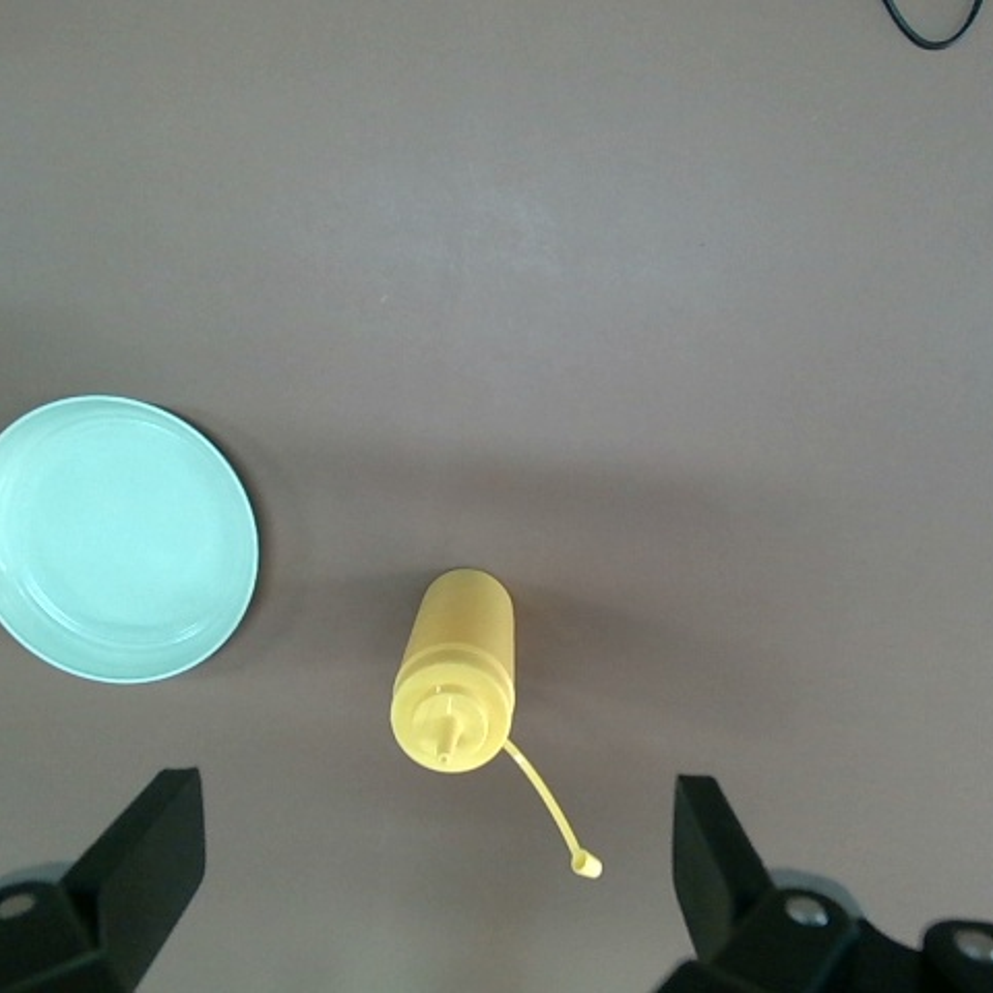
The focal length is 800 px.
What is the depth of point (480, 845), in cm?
60.2
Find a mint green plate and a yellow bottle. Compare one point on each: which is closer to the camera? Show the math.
Mint green plate: at (110, 522), depth: about 55.0 cm
Yellow bottle: at (456, 698), depth: about 39.6 cm
Compare the depths: 39.6 < 55.0
Closer: yellow bottle
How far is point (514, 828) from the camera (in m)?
0.599
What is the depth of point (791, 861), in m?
0.600
